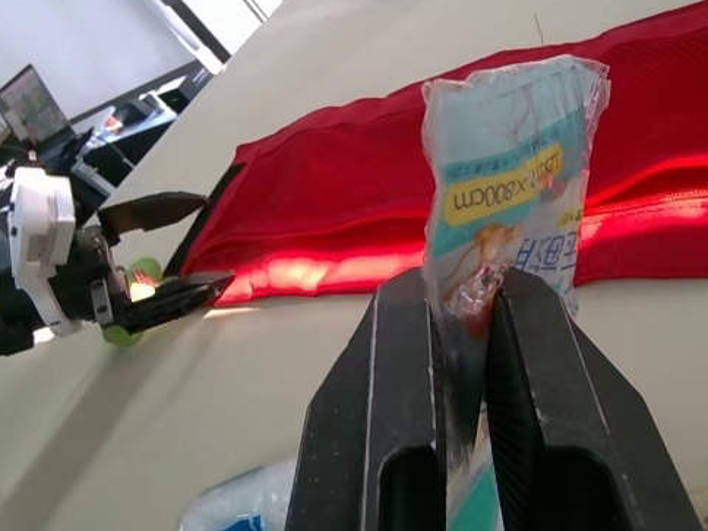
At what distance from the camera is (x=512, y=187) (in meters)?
0.08

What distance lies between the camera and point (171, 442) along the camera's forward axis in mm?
349

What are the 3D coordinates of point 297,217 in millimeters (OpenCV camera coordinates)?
(-38, -33, 394)

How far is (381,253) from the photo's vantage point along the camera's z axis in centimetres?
32.6

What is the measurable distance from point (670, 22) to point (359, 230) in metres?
0.21

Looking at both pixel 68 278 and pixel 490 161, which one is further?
pixel 68 278

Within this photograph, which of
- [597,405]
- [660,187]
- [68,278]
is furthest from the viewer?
[68,278]

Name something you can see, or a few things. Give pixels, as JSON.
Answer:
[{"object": "clear bandage packet", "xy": [515, 177]}]

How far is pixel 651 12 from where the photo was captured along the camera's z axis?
0.32 metres

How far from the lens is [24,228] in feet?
1.11

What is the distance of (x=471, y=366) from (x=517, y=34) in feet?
1.25

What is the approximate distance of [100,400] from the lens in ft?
1.41

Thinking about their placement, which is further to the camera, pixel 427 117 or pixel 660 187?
pixel 660 187

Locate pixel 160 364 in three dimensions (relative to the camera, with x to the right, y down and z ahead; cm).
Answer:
(-13.5, 6.9, 41.0)

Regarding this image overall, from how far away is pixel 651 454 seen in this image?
5.9cm

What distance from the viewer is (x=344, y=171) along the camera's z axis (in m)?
0.40

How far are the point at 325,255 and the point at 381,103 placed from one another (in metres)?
0.15

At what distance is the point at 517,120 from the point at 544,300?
25 millimetres
